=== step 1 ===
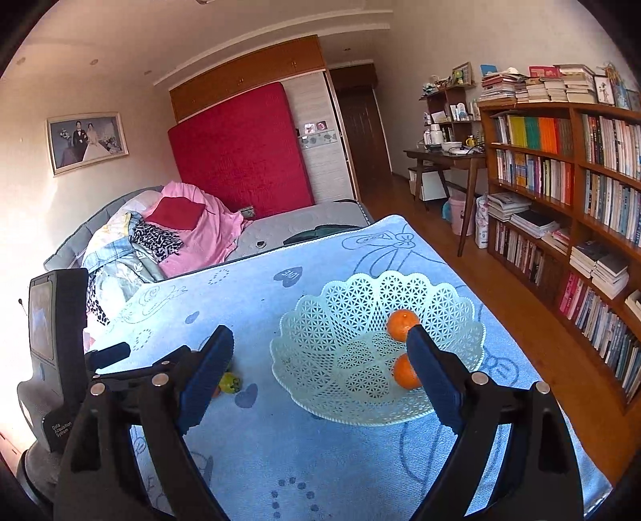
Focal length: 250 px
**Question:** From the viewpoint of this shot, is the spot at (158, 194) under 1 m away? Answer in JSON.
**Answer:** {"answer": false}

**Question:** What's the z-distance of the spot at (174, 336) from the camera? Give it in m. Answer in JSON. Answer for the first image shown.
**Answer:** {"answer_m": 0.39}

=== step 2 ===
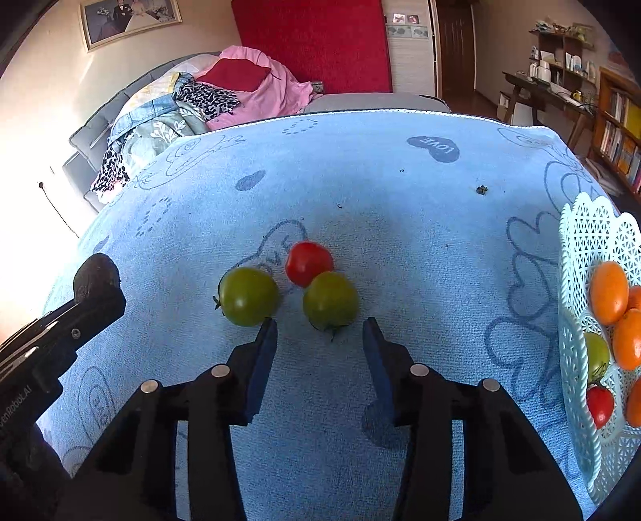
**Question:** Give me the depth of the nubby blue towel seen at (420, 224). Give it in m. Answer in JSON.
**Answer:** {"answer_m": 0.17}

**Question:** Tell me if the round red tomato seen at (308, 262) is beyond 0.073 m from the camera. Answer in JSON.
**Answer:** {"answer": true}

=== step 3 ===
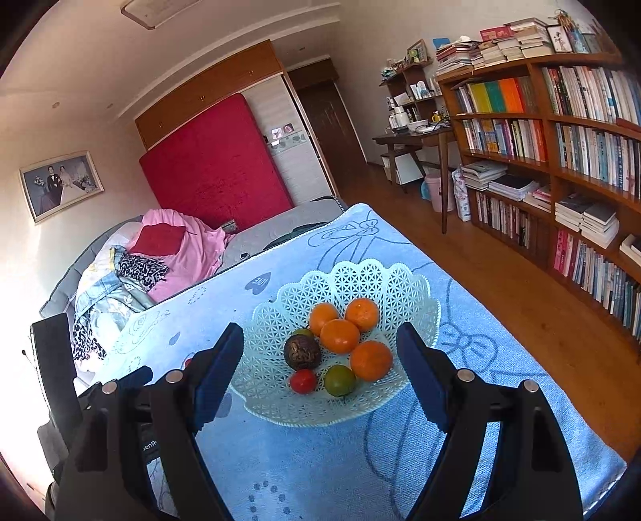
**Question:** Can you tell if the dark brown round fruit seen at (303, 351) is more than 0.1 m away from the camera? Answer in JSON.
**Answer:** {"answer": true}

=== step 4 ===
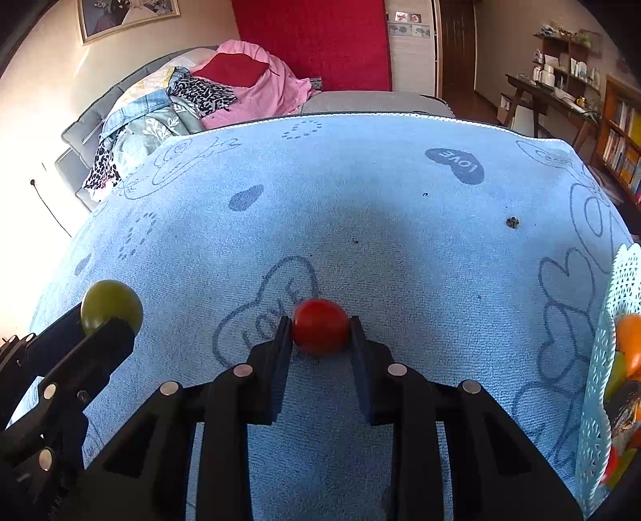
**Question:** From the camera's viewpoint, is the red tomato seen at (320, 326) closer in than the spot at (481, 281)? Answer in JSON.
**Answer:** {"answer": true}

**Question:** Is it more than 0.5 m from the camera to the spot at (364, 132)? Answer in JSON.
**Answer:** {"answer": false}

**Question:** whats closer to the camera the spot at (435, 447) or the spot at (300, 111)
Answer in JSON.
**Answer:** {"answer": "spot at (435, 447)"}

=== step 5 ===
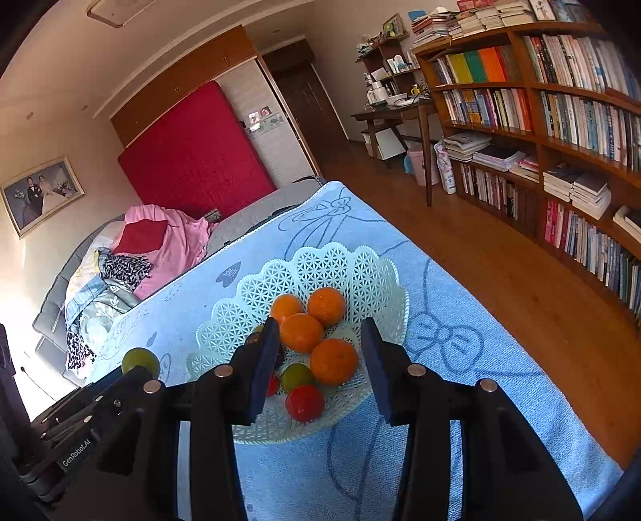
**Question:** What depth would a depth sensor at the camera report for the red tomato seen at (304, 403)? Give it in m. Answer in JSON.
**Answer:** {"answer_m": 0.15}

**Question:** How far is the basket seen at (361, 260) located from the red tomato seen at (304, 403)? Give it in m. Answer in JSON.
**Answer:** {"answer_m": 0.14}

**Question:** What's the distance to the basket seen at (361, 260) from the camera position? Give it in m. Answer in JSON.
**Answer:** {"answer_m": 0.24}

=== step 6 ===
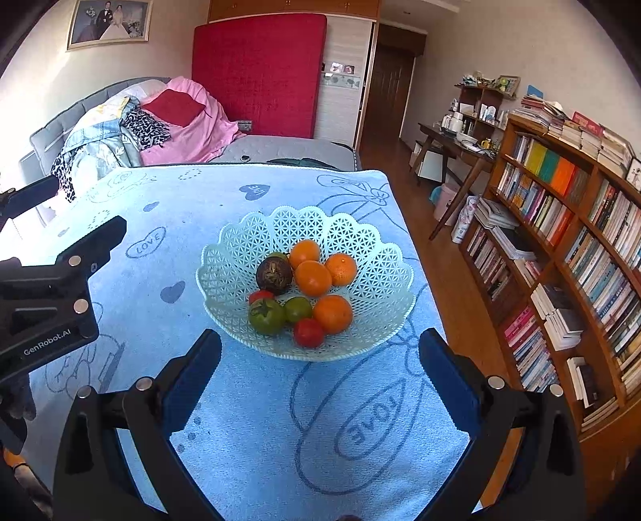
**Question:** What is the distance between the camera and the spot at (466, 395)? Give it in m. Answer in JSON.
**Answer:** {"answer_m": 0.06}

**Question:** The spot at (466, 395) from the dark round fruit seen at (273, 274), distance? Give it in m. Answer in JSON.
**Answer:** {"answer_m": 0.21}

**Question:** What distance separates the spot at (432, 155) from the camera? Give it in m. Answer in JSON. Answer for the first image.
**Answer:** {"answer_m": 1.71}

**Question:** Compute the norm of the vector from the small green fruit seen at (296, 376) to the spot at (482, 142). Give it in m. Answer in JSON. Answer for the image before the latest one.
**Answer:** {"answer_m": 1.66}

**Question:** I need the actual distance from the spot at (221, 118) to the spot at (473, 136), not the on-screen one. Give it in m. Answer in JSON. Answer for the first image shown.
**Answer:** {"answer_m": 2.97}

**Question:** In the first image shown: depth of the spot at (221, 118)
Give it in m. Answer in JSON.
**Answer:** {"answer_m": 2.70}

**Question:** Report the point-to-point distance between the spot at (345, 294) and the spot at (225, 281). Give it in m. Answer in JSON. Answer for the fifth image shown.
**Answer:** {"answer_m": 0.27}

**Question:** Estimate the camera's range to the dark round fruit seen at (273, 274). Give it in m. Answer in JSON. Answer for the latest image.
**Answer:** {"answer_m": 0.25}

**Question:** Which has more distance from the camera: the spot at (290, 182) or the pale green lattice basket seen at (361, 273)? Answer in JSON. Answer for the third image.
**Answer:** {"answer": "spot at (290, 182)"}

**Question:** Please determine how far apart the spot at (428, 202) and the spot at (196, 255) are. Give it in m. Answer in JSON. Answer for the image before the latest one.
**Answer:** {"answer_m": 1.80}

